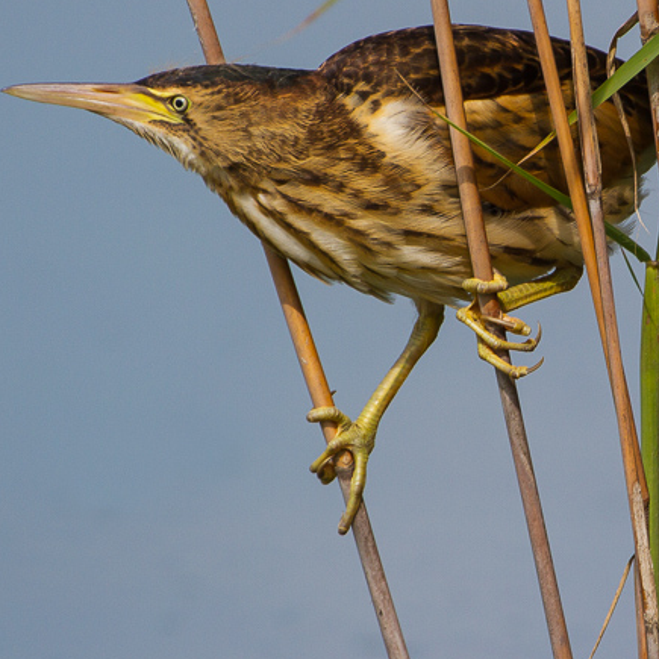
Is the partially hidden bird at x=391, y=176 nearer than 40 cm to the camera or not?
No.
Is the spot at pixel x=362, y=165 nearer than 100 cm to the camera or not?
Yes.
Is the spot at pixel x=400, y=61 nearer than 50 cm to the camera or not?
No.
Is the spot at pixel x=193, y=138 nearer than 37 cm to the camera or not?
No.
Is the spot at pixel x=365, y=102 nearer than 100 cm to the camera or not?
Yes.
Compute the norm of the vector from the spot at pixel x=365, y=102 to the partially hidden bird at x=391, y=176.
Roughly 31 mm in a straight line.
